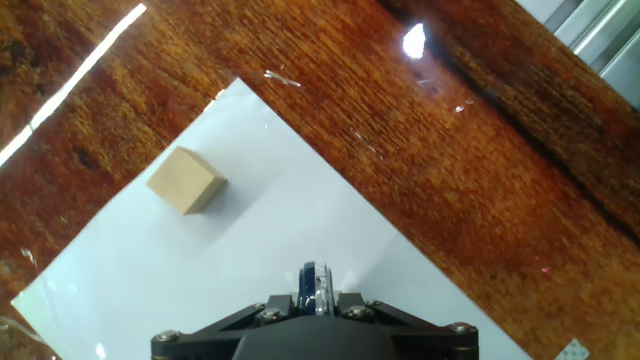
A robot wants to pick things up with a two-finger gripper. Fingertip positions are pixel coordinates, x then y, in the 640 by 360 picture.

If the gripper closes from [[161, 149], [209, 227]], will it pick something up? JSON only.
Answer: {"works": true}

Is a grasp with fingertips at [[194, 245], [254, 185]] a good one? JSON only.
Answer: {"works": false, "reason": "slips"}

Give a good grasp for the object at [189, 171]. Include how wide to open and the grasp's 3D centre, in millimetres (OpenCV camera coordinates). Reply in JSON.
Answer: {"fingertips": [[162, 155], [223, 209]], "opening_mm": 53, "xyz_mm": [-84, 4, 290]}

